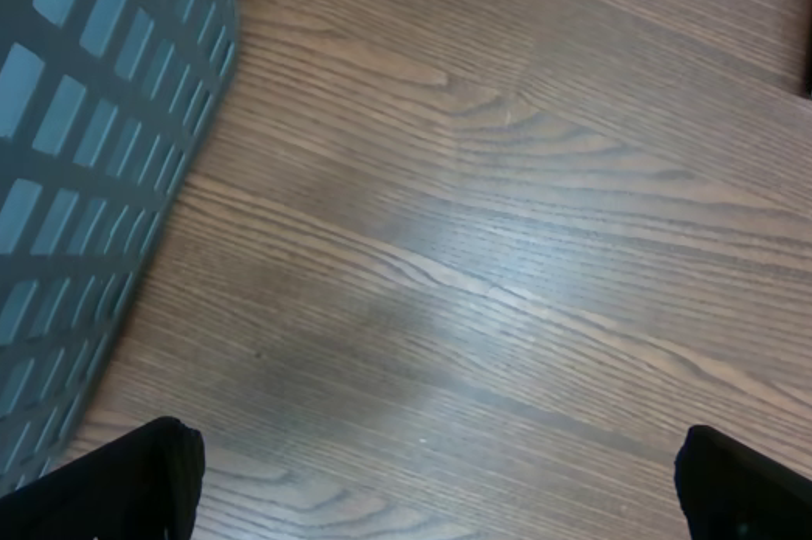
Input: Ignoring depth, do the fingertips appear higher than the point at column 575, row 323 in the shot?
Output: no
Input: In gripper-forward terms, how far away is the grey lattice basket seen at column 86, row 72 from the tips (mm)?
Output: 110 mm
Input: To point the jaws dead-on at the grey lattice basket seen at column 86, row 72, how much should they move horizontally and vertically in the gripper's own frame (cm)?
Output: left: 11.7 cm; up: 5.8 cm
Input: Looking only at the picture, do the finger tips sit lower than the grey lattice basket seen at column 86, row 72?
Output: yes
